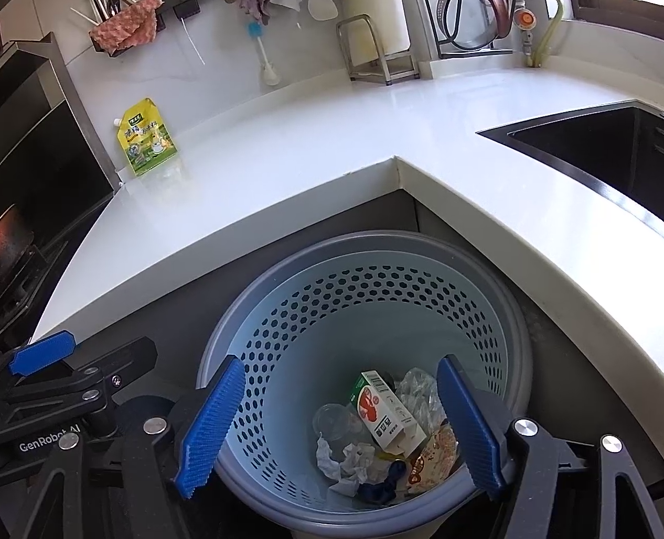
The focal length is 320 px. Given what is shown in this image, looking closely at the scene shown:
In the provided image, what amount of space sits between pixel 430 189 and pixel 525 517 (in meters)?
0.248

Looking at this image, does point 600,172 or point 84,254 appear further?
point 84,254

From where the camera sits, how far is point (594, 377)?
137mm

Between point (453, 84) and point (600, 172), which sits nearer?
point (600, 172)

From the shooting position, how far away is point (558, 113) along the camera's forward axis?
30.1cm

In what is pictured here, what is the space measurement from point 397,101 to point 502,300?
38.3 centimetres

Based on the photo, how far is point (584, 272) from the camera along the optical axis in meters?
0.133

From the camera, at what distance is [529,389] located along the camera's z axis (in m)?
0.165

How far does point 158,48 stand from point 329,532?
36.16 inches

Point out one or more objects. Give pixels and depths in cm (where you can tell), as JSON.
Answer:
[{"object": "black sink", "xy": [628, 149]}, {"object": "red-and-green carton", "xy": [384, 408], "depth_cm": 37.0}, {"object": "clear plastic lid", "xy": [331, 421]}, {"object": "white L-shaped counter", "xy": [318, 138], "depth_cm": 40.1}, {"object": "yellow-green spout pouch", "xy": [148, 138], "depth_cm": 66.8}, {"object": "grey perforated trash basket", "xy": [371, 248], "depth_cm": 31.9}]

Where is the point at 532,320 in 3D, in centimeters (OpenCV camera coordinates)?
(14.2, 3.5, 19.6)

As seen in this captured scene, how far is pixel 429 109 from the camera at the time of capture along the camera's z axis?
1.275ft

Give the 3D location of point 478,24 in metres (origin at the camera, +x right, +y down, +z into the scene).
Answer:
(0.307, -0.536, 0.491)

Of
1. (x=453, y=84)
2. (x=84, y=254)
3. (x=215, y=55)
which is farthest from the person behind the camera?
(x=215, y=55)

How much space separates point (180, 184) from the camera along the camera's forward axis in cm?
45.9

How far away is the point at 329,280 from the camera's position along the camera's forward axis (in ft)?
1.137

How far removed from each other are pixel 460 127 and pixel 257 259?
0.262m

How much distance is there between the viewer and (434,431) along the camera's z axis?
1.142 feet
